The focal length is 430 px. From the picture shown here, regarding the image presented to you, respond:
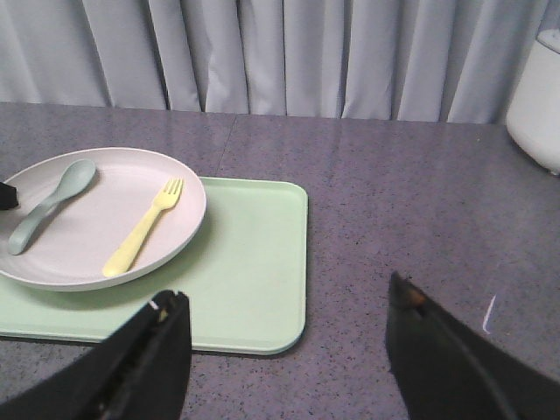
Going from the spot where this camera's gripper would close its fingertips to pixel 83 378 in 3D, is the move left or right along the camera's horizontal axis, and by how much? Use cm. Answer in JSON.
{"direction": "left", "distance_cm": 3.5}

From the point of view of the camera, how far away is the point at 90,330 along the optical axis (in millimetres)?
376

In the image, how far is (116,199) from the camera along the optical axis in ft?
1.773

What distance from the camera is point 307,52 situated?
2.391 ft

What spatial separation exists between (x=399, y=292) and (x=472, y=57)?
28.18 inches

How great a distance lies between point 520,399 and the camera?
63 mm

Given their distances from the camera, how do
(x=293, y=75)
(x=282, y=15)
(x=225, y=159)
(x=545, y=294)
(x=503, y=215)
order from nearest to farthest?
(x=545, y=294) < (x=503, y=215) < (x=225, y=159) < (x=282, y=15) < (x=293, y=75)

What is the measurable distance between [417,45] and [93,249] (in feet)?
1.885

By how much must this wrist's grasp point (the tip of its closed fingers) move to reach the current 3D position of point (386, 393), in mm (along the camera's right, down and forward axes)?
(82, 118, 220)

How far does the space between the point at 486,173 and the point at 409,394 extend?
0.601 meters

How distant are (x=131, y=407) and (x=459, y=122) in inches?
31.84

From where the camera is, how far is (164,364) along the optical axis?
0.313 feet

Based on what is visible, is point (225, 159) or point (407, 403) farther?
point (225, 159)

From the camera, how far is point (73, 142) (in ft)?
2.239

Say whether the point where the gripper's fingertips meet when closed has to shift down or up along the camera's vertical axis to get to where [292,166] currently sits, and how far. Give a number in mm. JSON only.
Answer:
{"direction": "up", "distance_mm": 81}

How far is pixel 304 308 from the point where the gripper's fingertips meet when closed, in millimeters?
283

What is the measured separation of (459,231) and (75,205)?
1.520 ft

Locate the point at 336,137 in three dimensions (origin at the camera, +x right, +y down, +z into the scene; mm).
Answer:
(99, -104, 722)

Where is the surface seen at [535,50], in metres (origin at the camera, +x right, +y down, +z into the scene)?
(0.370, -0.215, 0.624)

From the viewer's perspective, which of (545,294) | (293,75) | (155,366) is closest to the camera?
(155,366)

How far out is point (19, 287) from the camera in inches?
16.40

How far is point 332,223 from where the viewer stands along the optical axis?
0.519 m

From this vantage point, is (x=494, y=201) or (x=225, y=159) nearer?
(x=494, y=201)

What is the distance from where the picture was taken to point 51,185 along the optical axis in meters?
0.531

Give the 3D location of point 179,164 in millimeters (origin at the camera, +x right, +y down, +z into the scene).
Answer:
(-123, -44, 545)

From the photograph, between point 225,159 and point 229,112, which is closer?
point 225,159

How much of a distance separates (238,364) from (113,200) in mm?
287
